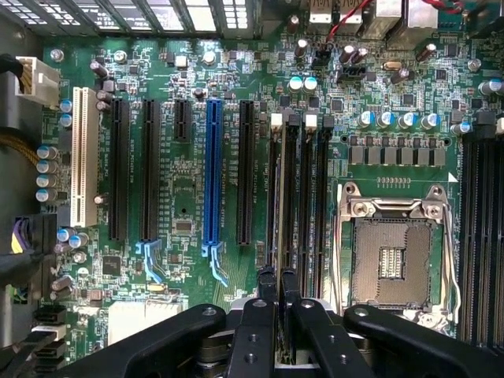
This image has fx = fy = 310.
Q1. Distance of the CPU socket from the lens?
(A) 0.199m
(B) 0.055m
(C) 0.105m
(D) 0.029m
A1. (A)

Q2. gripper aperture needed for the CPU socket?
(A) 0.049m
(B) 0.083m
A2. (A)

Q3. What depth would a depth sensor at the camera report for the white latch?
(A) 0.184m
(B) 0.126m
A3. (A)

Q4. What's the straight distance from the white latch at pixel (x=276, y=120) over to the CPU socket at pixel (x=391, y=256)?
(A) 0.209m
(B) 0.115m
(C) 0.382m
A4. (B)

